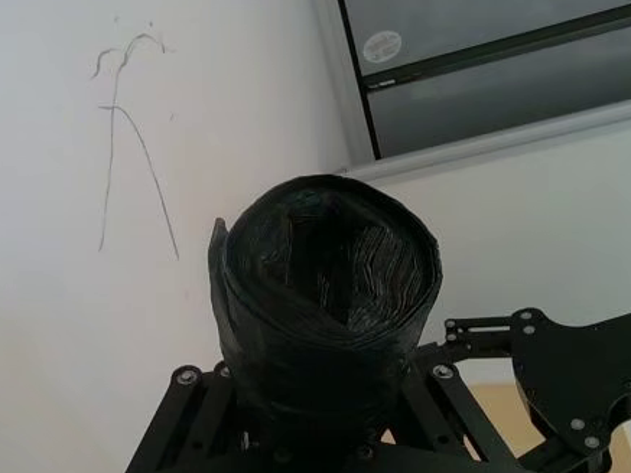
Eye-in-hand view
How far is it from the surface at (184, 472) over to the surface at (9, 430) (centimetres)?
Going straight from the surface at (184, 472) to the surface at (9, 430) covers 13.9 cm.

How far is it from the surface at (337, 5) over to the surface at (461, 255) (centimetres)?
Going straight from the surface at (337, 5) to the surface at (461, 255) covers 72.7 cm.

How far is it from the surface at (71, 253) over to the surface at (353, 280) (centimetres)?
Going straight from the surface at (71, 253) to the surface at (353, 280) covers 18.4 cm.

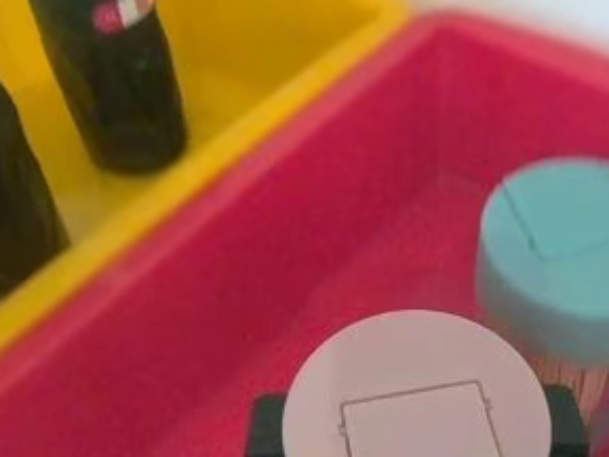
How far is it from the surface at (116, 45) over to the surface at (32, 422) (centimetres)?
Going straight from the surface at (116, 45) to the surface at (32, 422) covers 14.2 cm.

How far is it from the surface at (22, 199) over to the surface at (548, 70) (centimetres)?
Going straight from the surface at (22, 199) to the surface at (548, 70) covers 16.4 cm.

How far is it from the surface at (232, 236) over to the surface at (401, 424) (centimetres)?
Going straight from the surface at (232, 236) to the surface at (401, 424) covers 10.6 cm.

